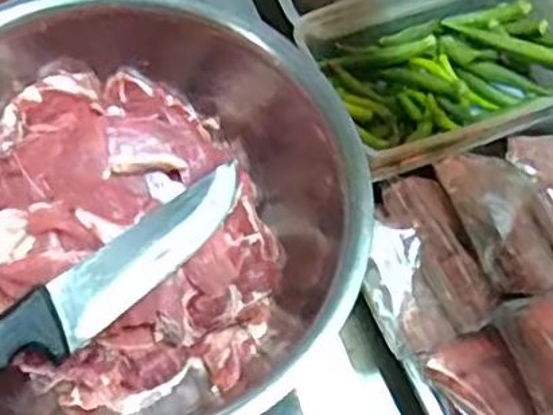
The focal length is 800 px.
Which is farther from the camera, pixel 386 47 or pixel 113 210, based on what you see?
pixel 386 47

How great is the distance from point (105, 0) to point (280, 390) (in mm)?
345

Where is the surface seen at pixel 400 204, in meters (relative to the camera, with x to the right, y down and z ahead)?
(0.098, -0.003, 0.639)

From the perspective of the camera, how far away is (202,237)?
606 mm

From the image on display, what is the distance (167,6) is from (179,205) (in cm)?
17.3

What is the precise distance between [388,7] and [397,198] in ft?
0.676

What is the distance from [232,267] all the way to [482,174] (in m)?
0.231

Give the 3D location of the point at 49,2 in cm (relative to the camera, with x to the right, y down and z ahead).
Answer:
(-18.3, -16.5, 63.7)

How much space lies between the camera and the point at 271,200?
0.711 meters

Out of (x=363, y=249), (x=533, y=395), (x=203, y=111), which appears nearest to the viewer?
(x=363, y=249)

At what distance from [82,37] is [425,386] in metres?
0.428

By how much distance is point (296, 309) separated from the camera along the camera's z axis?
64.4 cm

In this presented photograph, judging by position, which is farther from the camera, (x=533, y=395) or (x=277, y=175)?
(x=277, y=175)

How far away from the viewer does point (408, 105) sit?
29.20 inches

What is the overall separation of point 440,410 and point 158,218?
258 millimetres

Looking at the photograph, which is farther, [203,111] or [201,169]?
[203,111]

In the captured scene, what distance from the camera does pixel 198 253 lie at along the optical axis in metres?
0.602

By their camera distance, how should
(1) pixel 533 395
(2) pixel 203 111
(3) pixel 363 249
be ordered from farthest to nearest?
1. (2) pixel 203 111
2. (1) pixel 533 395
3. (3) pixel 363 249

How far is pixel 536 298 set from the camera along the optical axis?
0.653 m

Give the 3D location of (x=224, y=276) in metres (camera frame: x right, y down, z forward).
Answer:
(-0.040, 0.053, 0.607)

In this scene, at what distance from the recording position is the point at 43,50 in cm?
72.4

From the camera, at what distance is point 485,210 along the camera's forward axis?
0.653 meters

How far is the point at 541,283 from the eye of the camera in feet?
2.146
